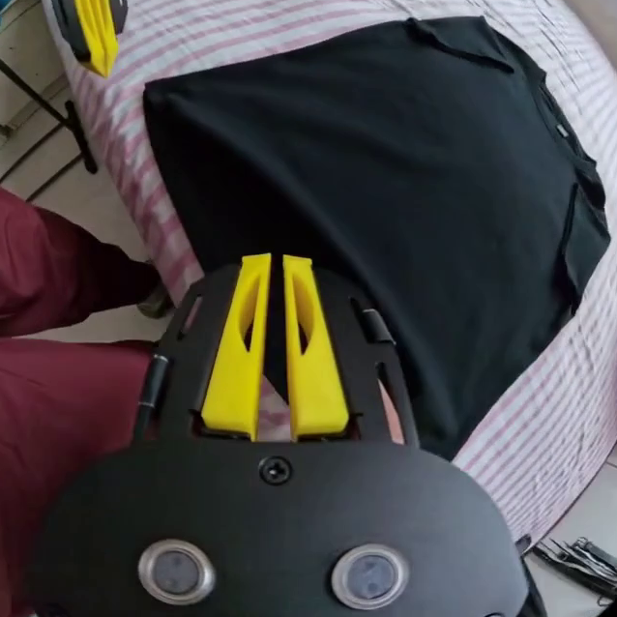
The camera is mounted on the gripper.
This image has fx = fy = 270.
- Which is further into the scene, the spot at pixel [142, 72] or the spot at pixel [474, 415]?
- The spot at pixel [474, 415]
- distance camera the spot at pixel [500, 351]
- 11.1 inches
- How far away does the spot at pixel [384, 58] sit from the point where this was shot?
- 8.9 inches
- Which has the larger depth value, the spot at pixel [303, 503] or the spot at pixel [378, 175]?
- The spot at pixel [378, 175]
